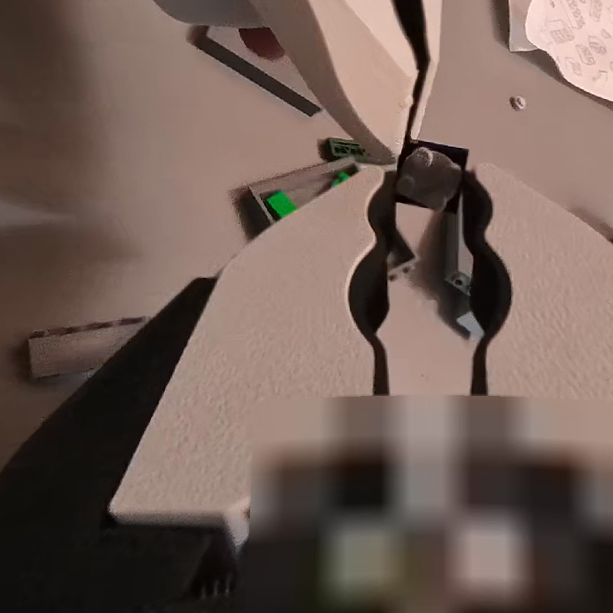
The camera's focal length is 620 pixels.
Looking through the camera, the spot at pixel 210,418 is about 7.9 cm away.
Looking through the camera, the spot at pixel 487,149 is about 29.0 cm away.
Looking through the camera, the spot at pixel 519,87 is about 31.8 cm away.
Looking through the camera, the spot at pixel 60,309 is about 18.2 cm away.
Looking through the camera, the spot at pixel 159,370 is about 8.7 cm away.
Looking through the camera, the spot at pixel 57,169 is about 18.9 cm away.
